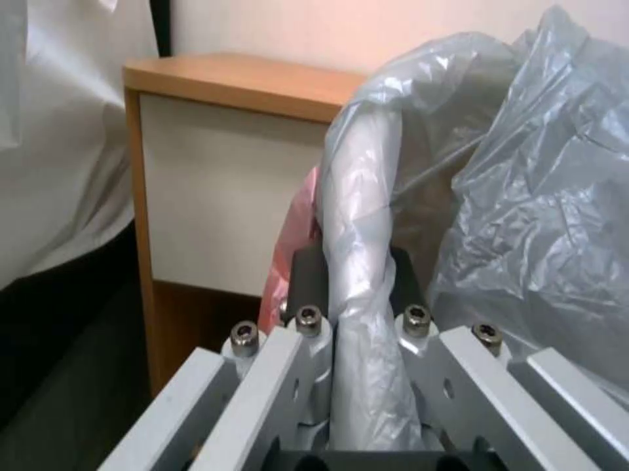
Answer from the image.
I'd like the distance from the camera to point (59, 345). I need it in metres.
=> 0.376 metres.
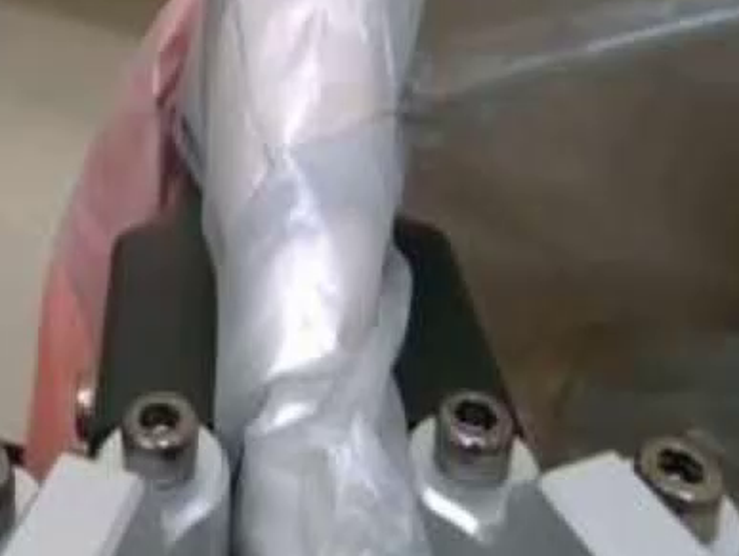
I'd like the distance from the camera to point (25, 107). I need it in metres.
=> 0.283 metres.
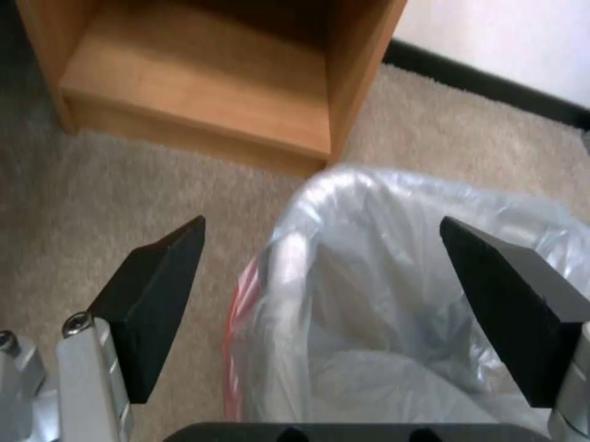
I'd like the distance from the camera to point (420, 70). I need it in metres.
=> 0.693 metres.
